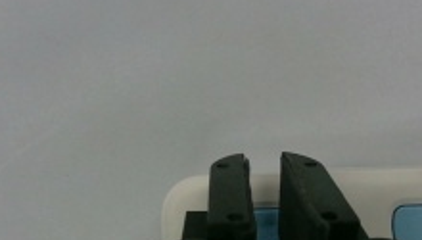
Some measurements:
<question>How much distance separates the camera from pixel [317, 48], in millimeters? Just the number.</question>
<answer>146</answer>
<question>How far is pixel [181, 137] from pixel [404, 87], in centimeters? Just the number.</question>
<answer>7.9</answer>
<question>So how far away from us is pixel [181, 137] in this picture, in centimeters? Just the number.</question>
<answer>15.2</answer>
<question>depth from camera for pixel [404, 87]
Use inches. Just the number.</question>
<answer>5.5</answer>
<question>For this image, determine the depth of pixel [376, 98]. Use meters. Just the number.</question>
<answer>0.141</answer>
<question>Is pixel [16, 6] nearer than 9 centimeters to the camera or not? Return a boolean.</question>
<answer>False</answer>
